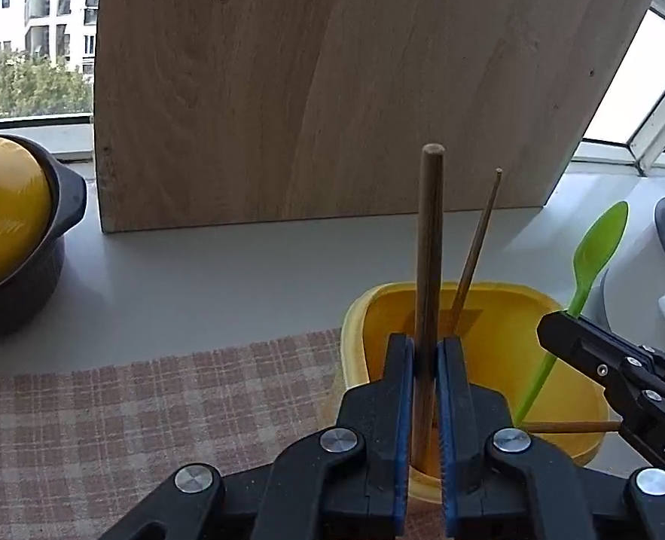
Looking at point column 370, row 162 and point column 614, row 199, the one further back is point column 614, row 199.
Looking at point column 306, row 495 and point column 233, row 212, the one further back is point column 233, row 212.
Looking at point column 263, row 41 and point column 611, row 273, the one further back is point column 611, row 273.
